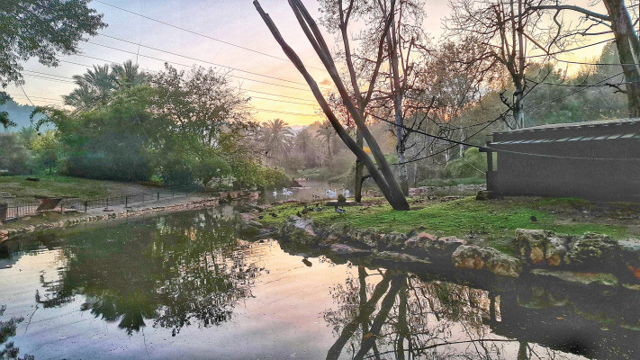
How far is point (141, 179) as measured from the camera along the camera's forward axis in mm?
37656

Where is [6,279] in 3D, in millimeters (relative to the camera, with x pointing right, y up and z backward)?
(-7706, -2447, -8977)

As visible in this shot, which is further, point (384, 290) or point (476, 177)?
point (476, 177)

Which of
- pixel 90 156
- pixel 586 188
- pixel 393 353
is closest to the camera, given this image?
pixel 393 353

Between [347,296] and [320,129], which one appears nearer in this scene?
[347,296]

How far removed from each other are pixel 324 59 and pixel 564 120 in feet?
118

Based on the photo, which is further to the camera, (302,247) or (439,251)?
(302,247)

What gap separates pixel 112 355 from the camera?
500 centimetres

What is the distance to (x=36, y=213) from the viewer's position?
1930 centimetres

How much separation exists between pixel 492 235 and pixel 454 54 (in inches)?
710

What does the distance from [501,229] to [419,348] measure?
5674mm

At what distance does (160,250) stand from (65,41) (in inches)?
614

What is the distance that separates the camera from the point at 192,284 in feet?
27.0

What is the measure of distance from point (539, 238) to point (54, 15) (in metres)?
24.6

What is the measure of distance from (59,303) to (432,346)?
6.96m

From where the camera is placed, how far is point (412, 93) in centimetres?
1930

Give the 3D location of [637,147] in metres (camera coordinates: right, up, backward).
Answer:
(9.15, 0.95, -10.51)

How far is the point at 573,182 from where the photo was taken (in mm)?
11773

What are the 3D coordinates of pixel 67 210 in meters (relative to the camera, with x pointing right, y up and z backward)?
(-14.59, -1.74, -21.05)

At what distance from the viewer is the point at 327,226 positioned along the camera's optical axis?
12.8m

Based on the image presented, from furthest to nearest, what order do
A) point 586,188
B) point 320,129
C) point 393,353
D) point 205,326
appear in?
point 320,129
point 586,188
point 205,326
point 393,353

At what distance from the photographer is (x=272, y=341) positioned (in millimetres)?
5359

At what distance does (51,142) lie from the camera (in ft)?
126
